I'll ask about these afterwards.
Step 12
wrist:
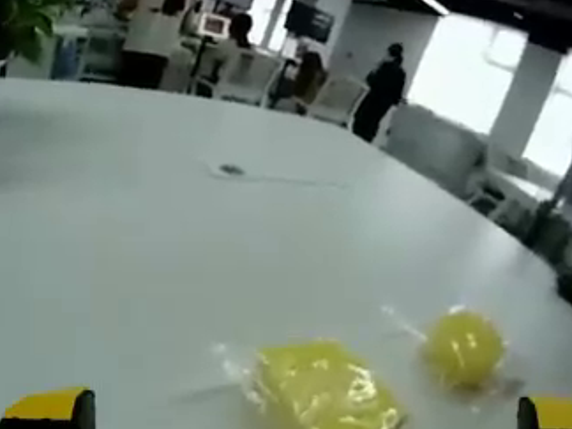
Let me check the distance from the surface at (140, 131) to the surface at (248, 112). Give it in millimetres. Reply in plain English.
About 485 mm apart.

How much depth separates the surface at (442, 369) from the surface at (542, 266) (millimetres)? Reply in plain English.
Something like 420 mm.

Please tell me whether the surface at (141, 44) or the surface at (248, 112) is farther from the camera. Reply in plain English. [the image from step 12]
My answer is the surface at (141, 44).

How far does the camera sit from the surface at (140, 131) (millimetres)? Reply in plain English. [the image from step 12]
Roughly 643 mm.

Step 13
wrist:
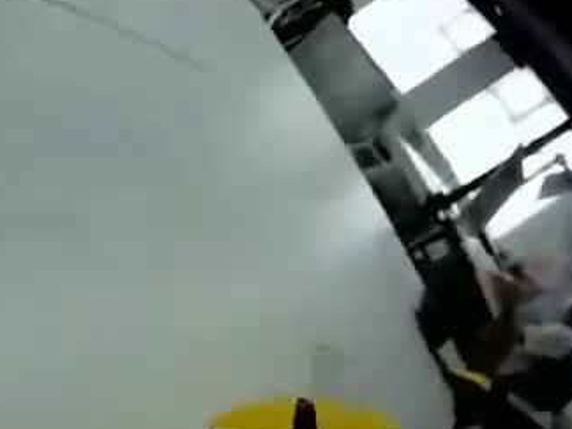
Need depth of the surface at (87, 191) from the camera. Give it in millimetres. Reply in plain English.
It's 211 mm away.

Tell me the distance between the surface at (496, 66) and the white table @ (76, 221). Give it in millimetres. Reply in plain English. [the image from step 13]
It comes to 5154 mm.

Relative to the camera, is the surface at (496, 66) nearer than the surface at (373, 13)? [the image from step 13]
Yes.

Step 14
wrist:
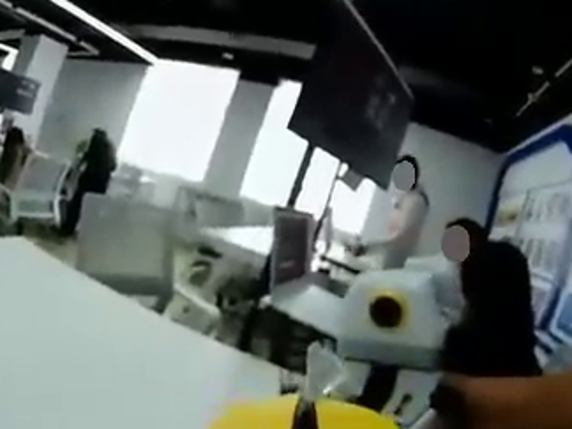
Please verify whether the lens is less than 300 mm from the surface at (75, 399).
No.

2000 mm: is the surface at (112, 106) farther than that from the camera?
Yes.

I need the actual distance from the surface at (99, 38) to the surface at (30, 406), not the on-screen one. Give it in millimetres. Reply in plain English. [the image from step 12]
Around 3218 mm, point to point.

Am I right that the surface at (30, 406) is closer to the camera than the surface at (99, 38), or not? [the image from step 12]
Yes.

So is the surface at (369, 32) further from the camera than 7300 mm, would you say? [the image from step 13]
No.

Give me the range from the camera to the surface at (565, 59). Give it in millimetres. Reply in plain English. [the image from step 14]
Somewhere near 2277 mm.

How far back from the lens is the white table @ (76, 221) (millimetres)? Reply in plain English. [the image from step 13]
The depth is 194 mm.

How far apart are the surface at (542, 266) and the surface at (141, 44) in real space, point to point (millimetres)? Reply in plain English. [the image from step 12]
approx 2579 mm

